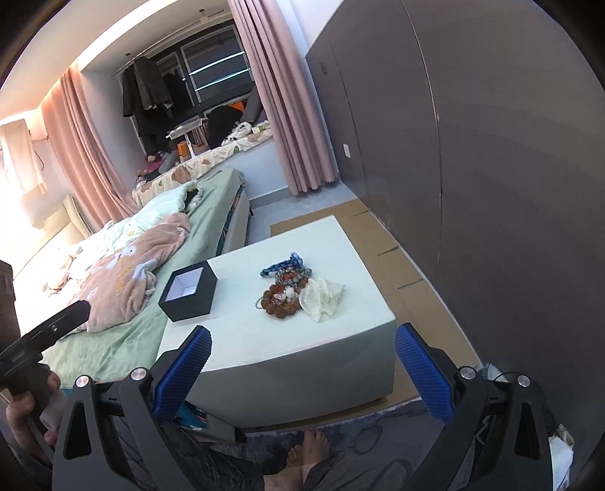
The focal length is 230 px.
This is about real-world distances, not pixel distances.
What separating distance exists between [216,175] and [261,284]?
157.3cm

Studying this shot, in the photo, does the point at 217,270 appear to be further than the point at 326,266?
Yes

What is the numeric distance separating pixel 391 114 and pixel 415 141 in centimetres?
17.2

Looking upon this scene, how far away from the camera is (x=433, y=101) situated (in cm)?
45.4

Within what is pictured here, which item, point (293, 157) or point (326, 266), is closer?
point (326, 266)

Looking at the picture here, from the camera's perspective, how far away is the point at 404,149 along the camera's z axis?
74.9 cm

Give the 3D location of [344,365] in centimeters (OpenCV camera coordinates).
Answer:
(7.2, 18.1, 36.2)

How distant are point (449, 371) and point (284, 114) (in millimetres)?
1901

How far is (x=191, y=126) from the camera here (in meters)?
1.701

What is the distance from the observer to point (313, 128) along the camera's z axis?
1.674 metres

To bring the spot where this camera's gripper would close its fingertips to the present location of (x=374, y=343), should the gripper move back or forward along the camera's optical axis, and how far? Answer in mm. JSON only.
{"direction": "forward", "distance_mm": 209}

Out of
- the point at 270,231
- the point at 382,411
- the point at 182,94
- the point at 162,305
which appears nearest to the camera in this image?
the point at 162,305

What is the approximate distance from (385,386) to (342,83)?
138.7cm

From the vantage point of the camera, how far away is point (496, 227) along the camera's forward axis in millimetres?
407

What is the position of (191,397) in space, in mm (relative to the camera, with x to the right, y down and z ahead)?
(-234, 293, 389)

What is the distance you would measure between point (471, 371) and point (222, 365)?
0.361 meters

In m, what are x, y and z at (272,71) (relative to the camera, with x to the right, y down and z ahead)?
(-0.227, -1.436, 1.345)

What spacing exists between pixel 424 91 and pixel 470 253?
48.7 cm

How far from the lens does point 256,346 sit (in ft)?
1.161

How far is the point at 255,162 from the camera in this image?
6.252ft

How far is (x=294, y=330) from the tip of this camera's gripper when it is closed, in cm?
24.5

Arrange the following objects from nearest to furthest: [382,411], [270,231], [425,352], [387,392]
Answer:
1. [425,352]
2. [387,392]
3. [382,411]
4. [270,231]

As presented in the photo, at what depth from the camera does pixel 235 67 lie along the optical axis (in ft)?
6.759

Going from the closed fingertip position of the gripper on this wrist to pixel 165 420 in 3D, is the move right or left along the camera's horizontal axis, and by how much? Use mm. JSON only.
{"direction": "left", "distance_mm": 50}

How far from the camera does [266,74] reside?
4.386 ft

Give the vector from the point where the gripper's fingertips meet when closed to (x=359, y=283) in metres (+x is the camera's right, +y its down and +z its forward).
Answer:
(0.097, 0.007, 0.265)

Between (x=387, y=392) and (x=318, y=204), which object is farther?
(x=318, y=204)
